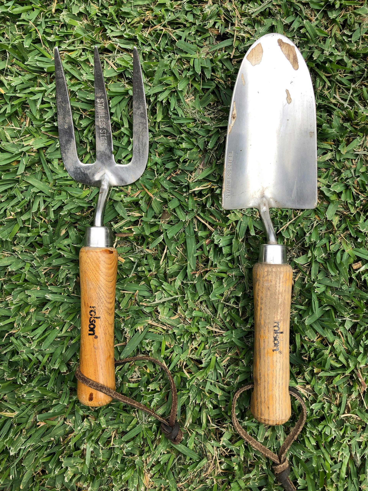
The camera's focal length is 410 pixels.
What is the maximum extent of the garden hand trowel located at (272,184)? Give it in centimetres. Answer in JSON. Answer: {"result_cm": 30}
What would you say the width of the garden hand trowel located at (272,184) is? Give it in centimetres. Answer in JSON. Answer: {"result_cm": 7}
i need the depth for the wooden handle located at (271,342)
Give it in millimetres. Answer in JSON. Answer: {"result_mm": 298}
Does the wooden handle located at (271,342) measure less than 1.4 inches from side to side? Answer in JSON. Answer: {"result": true}
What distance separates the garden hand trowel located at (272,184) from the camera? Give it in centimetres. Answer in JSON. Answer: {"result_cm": 32}
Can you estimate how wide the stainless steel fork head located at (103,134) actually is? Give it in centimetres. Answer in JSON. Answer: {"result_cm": 7}
